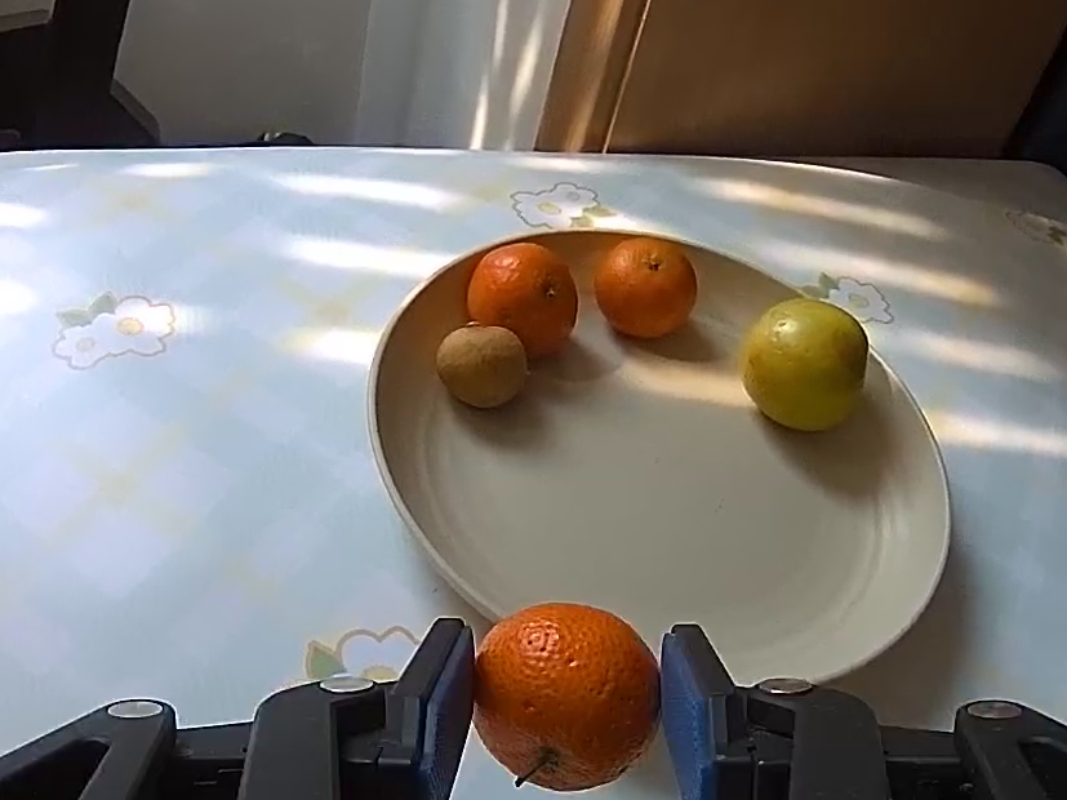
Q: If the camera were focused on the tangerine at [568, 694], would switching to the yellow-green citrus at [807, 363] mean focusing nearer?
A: no
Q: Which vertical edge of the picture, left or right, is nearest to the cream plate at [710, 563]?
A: right
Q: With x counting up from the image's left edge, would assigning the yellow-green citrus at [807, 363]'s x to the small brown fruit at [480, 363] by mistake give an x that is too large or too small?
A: too large
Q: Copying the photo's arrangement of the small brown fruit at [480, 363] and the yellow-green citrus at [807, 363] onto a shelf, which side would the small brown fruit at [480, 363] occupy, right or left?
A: left
